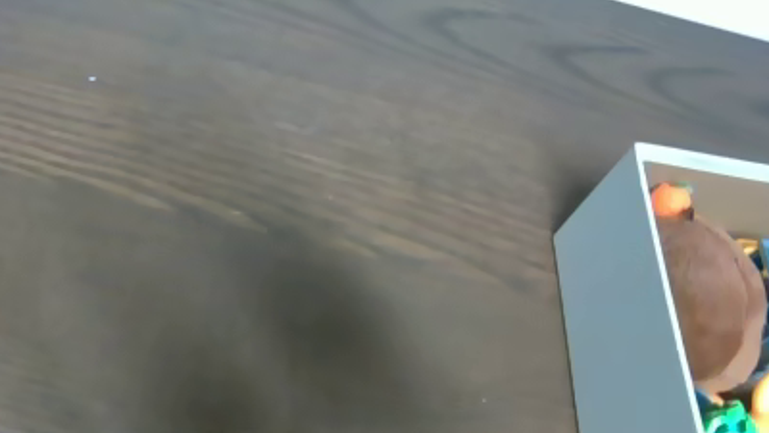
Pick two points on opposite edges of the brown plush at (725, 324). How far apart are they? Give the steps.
Actual size ~ 9.1 cm
Endpoints: (701, 220), (739, 383)
Size in the image = sqrt((739 - 701)**2 + (383 - 220)**2) = 167 px
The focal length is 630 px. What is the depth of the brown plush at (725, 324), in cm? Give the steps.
Depth = focal length * actual size / size in the image = 630 * 9.1 / 167 = 34.3 cm
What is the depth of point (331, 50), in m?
0.491
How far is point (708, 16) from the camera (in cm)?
59.0
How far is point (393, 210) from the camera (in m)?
0.427
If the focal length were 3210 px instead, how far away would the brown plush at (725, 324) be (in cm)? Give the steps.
Depth = focal length * actual size / size in the image = 3210 * 9.1 / 167 = 174.9 cm
